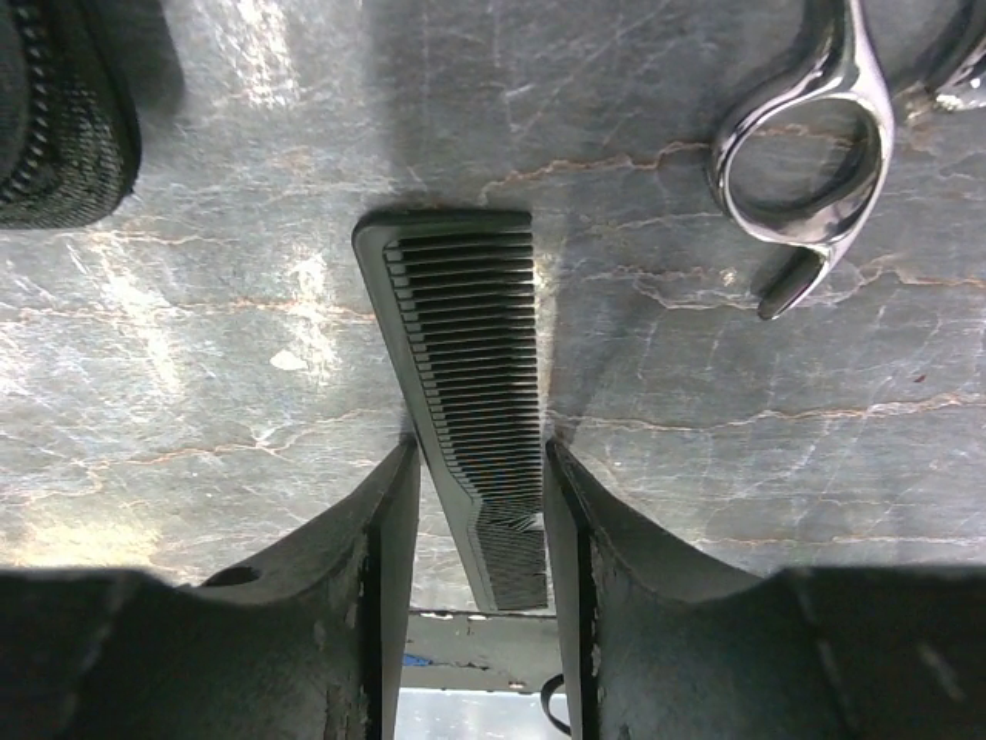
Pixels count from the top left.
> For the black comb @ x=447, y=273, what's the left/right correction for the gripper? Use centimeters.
Seen from the wrist camera, the black comb @ x=447, y=273 is offset from the fingertips by 0.5 centimetres to the left.
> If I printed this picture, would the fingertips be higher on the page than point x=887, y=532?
Yes.
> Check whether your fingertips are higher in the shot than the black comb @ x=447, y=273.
No.
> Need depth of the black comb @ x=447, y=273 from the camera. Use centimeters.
The black comb @ x=447, y=273 is at a depth of 10.2 centimetres.
